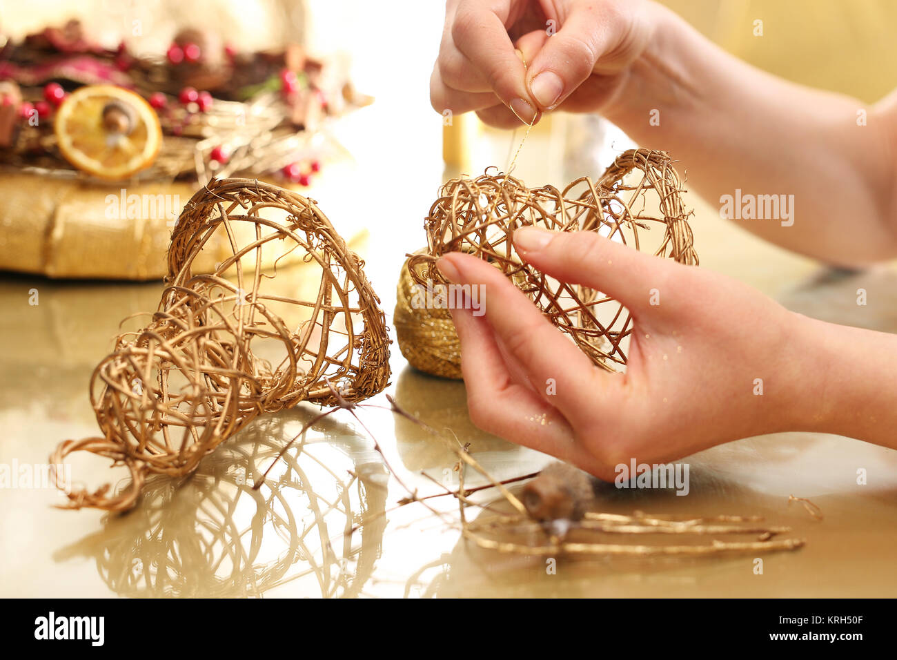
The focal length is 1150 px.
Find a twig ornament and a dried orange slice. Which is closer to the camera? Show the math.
Twig ornament: pixel (233, 337), depth ≈ 47.2 cm
Dried orange slice: pixel (107, 131), depth ≈ 68.8 cm
Depths: 47.2 < 68.8
Closer to the camera: twig ornament
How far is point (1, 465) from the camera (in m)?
0.450
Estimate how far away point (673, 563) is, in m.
0.381
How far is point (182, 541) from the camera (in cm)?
39.6
